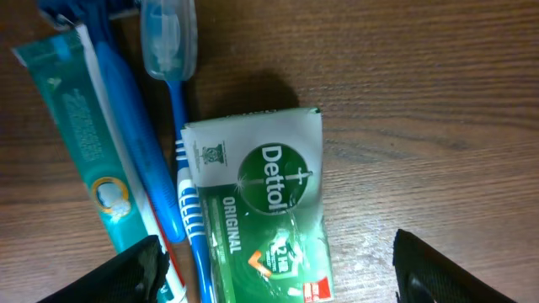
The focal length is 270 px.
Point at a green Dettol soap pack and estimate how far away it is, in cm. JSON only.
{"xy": [253, 151], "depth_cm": 10.4}
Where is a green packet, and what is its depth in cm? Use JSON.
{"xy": [59, 59], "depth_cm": 11.1}
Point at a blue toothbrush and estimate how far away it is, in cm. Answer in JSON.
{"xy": [169, 17], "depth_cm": 10.0}
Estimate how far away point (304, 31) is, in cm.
12.8
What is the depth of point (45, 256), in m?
0.13
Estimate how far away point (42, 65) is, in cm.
11.1
